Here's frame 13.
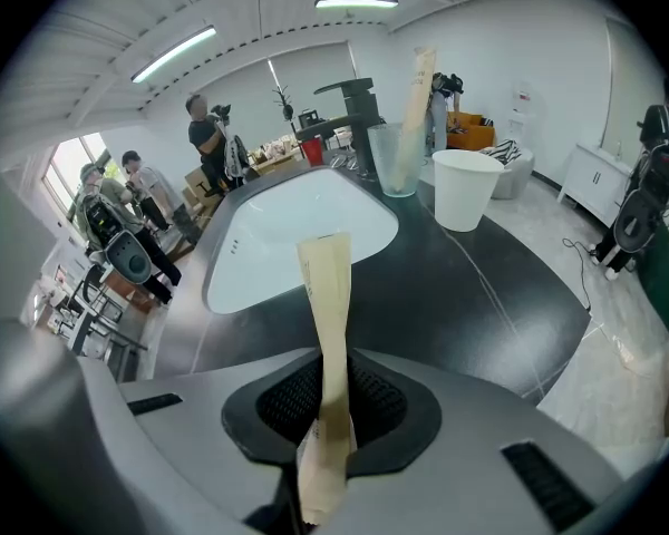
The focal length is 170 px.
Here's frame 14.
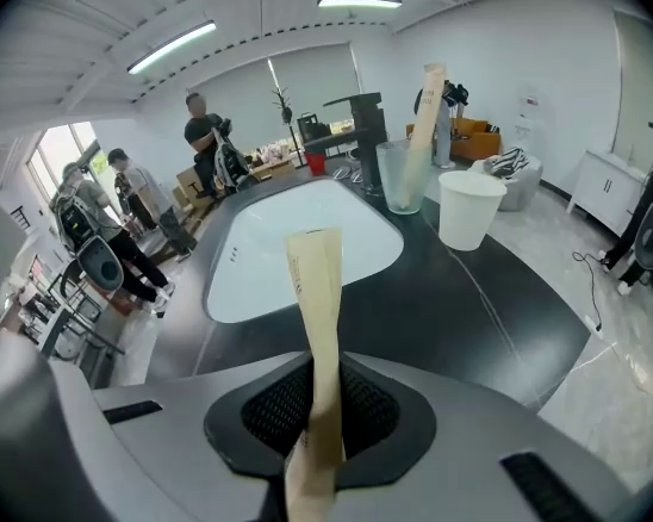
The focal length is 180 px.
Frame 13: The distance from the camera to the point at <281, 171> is 61.4 cm.
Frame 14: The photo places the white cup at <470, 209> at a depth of 15.0 cm.
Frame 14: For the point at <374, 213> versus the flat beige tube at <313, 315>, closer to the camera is the flat beige tube at <313, 315>.
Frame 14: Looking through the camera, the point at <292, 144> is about 355.4 cm away.
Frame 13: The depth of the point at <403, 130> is 17.3 cm.
